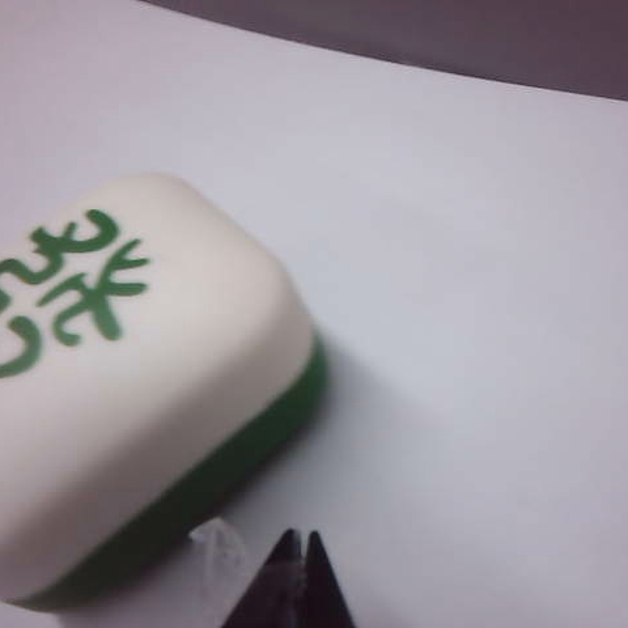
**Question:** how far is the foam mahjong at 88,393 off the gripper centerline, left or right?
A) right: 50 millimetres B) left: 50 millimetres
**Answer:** B

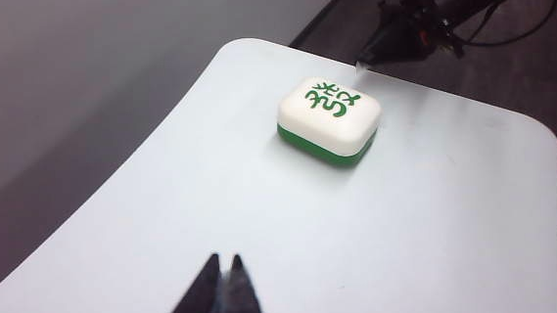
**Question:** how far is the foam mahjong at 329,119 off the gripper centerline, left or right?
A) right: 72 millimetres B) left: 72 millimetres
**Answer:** A

